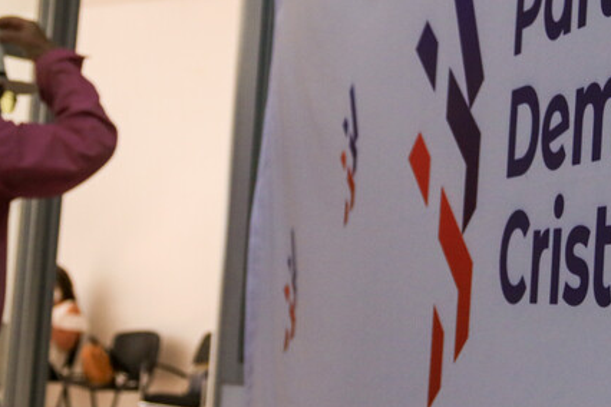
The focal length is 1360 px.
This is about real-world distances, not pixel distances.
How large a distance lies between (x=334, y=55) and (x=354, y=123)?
231 mm

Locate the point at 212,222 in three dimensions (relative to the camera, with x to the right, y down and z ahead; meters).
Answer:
(-0.69, 0.14, 10.26)

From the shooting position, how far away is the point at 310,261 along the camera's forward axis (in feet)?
8.88

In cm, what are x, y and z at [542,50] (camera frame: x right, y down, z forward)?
(29, -19, 164)

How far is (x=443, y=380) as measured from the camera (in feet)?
6.21

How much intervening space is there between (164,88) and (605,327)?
9.49 m

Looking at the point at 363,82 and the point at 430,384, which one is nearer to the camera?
the point at 430,384

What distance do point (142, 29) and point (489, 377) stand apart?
9507mm

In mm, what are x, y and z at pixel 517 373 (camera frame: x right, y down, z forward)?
(258, 207, 1654)

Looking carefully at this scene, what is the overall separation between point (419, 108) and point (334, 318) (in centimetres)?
56

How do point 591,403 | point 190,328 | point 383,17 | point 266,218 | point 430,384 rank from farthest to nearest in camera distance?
point 190,328
point 266,218
point 383,17
point 430,384
point 591,403

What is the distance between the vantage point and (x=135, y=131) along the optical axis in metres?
10.8

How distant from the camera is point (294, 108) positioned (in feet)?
9.72

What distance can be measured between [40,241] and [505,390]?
11.1 feet

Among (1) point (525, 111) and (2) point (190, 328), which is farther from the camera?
(2) point (190, 328)

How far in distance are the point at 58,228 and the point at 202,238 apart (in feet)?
17.8

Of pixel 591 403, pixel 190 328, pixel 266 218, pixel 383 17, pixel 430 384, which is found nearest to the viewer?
pixel 591 403

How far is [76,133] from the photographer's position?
3330 mm

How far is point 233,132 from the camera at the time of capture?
12.0ft

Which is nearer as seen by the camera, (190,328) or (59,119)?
(59,119)

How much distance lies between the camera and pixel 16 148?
328 cm

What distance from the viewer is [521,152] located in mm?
1678

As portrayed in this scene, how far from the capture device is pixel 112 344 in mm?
10139
